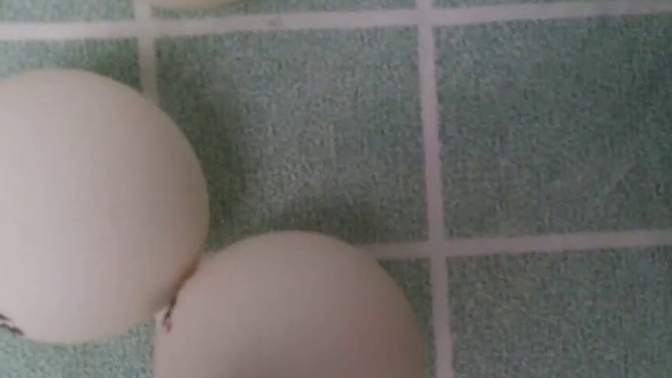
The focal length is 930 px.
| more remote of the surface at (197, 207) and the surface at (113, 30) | The surface at (113, 30). |
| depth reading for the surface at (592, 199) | 161 millimetres. |
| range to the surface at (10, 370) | 163 millimetres. |
